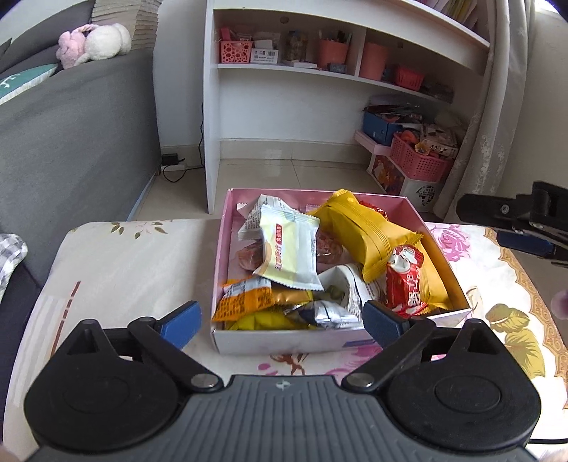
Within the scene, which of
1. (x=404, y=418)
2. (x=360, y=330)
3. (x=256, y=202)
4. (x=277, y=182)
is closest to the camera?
(x=404, y=418)

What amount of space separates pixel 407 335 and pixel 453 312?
0.182 metres

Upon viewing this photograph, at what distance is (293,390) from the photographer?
57mm

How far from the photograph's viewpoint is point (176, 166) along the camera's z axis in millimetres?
1010

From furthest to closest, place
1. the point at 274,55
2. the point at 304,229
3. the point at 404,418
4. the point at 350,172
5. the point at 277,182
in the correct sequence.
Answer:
the point at 350,172
the point at 277,182
the point at 274,55
the point at 304,229
the point at 404,418

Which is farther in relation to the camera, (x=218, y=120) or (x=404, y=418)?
(x=218, y=120)

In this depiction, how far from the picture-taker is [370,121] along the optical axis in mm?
1020

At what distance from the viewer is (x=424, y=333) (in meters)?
0.080

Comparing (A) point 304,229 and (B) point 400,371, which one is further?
(A) point 304,229

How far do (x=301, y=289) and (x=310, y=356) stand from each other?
0.063 metres

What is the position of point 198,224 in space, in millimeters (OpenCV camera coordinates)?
(-108, -22, 332)

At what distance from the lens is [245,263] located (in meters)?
0.265

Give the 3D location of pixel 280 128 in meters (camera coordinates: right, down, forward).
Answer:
(-0.003, -0.496, 1.086)

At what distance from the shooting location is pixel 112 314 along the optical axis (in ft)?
0.737

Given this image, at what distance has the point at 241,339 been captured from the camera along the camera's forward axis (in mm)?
196

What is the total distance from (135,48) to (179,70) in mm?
250

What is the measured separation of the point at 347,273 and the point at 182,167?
0.977 metres

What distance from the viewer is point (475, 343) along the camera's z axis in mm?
73

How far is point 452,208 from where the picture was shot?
0.789 m

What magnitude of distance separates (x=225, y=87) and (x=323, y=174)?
1.816ft

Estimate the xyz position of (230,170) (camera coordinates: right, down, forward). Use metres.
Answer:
(-0.212, -0.297, 1.067)

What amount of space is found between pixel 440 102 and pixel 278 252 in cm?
110.2

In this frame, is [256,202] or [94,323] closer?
[94,323]
